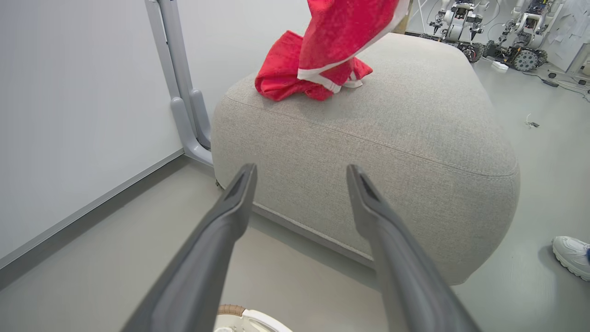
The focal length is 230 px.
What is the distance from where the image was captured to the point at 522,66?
2058mm

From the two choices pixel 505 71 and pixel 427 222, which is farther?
pixel 505 71

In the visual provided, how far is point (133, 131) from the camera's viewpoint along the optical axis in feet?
1.782

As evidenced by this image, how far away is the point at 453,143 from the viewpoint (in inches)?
12.41

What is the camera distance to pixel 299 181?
0.387 m

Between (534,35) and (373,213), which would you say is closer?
(373,213)

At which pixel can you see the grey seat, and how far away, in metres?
(392, 139), 0.329 metres

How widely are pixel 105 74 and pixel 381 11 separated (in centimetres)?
53.5

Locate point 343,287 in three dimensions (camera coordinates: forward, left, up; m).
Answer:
(0.474, -0.103, -0.276)

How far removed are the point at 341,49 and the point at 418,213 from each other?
25.3 centimetres

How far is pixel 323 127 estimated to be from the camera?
357mm

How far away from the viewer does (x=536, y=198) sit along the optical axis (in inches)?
29.08

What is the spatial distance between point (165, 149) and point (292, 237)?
440 mm

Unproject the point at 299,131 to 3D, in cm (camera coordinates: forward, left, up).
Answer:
(36.7, -0.8, 4.3)

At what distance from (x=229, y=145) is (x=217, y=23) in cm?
45.0

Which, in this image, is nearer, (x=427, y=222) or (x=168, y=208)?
(x=427, y=222)

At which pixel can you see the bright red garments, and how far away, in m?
(318, 60), 0.299 m

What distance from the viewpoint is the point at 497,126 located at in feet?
1.183

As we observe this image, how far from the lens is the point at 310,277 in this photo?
484 mm
